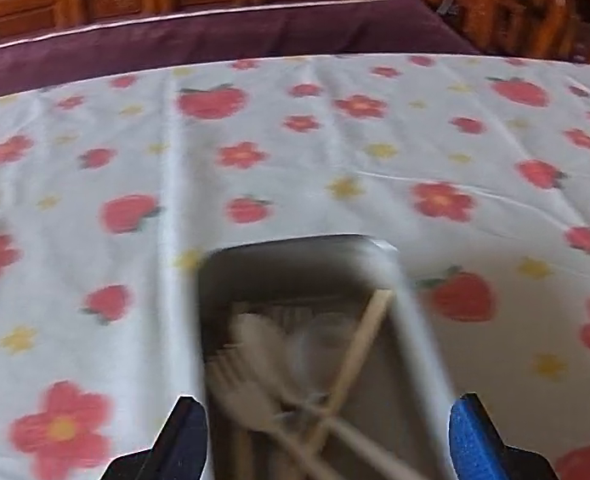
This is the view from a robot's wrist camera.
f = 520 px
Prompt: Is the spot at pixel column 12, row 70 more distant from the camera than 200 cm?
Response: No.

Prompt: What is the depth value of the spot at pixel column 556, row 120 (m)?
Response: It's 0.561 m away.

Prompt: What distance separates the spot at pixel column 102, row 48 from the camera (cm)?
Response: Roughly 98.0 cm.

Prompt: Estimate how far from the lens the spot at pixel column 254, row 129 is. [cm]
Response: Depth: 51.6 cm.

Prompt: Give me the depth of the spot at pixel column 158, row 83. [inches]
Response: It's about 23.5 in away.

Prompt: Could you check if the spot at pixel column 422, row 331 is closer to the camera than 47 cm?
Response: Yes.

